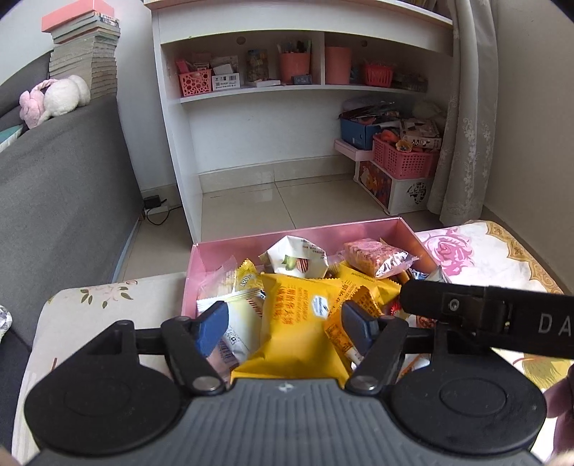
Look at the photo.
(1) What's the distance between the point at x=425, y=152 and the point at x=411, y=456? [meters] Answer in JSON.
Solution: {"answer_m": 0.95}
(2) Would you say the point at x=411, y=456 lies more than 0.017 m from where the camera is? Answer in JSON.
Solution: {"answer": true}
(3) Estimate the distance from the camera to the point at x=134, y=109. [meters] Answer in JSON.
Solution: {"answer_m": 0.79}
(4) Does the point at x=425, y=152 appear closer to the camera than the point at x=257, y=297 in this picture? Answer in JSON.
Solution: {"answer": false}
(5) depth from camera for the point at x=290, y=177
[meters] Answer in JSON.
Solution: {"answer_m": 1.19}
(6) What's the 3D distance the point at x=134, y=109 to the point at x=257, y=297? [meters] Answer in JSON.
Solution: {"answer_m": 0.95}
